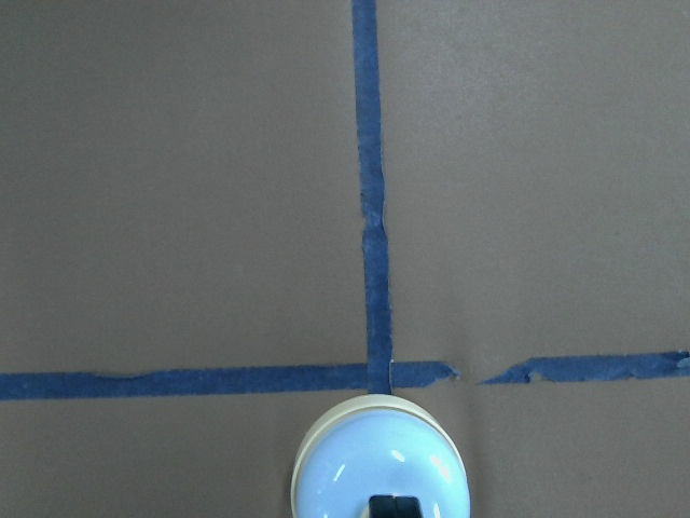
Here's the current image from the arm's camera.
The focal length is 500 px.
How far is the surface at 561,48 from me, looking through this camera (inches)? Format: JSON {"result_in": 8.1}
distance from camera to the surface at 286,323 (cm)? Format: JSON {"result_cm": 19.3}
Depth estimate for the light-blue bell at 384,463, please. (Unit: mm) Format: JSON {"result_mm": 158}
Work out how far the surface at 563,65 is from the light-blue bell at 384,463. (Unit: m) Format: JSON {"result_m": 0.171}
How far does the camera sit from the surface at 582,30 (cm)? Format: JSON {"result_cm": 20.8}
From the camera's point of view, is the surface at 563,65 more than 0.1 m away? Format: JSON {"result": true}
